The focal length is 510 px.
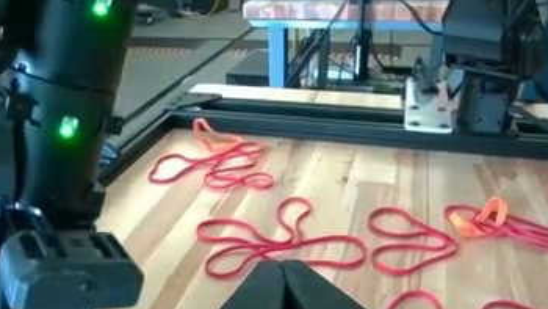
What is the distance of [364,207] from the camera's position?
1.510ft

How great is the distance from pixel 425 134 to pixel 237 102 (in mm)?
241

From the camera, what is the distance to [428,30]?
1471 millimetres

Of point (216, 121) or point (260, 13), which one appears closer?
point (216, 121)

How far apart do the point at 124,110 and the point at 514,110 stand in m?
2.958

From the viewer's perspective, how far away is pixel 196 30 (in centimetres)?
525.0

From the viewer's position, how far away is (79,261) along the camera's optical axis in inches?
7.77

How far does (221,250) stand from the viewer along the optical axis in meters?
0.401

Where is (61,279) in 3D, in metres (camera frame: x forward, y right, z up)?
(0.190, -0.083, -0.049)

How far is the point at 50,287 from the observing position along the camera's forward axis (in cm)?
18.8

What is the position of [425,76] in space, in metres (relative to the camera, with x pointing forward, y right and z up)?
(0.718, 0.204, 0.105)

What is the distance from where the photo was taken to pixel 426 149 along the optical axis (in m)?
0.570

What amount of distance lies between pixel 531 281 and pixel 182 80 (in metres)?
3.539

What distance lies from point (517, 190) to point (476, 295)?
0.172 meters

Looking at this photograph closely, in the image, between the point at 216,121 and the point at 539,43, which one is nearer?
the point at 539,43

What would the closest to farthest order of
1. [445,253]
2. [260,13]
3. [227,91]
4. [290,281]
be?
[290,281] → [445,253] → [227,91] → [260,13]

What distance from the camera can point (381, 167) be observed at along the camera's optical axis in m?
0.533

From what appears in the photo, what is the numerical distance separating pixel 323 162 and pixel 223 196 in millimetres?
124

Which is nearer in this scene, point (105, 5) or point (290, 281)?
point (290, 281)

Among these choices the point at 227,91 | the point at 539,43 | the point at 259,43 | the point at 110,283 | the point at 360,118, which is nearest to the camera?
the point at 110,283

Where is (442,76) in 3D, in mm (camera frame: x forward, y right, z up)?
(710, 225, 104)

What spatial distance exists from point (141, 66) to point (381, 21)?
2.961 m

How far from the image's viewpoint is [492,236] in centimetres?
41.7
